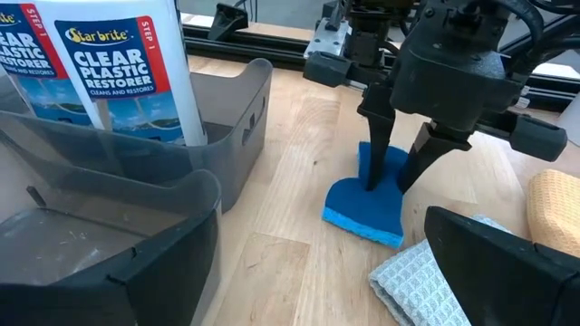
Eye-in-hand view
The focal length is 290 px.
**How far forward of the tool tip is the white bottles at (119, 63), along the tool axis (inches)?**
3.4 inches

**Horizontal alignment with the white bottles at (119, 63) requires moving which way, left or right?**
left

**up or down in the cam view to aim at the white bottles at (119, 63)**
up

